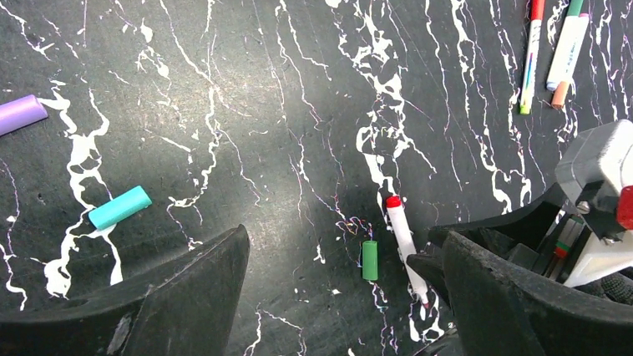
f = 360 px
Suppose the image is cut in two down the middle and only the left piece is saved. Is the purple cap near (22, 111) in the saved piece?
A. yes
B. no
A
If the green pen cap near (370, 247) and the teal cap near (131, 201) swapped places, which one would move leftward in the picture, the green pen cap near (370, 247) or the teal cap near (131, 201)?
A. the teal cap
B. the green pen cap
B
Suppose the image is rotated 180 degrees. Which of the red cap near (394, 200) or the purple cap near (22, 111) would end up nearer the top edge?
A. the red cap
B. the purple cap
A
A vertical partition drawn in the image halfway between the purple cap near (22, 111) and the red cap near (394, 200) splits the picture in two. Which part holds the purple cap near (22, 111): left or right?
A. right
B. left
B
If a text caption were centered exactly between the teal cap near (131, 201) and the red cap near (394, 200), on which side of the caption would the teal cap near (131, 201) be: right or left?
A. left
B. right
A
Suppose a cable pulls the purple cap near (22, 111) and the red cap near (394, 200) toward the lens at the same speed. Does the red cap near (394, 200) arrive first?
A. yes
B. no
B
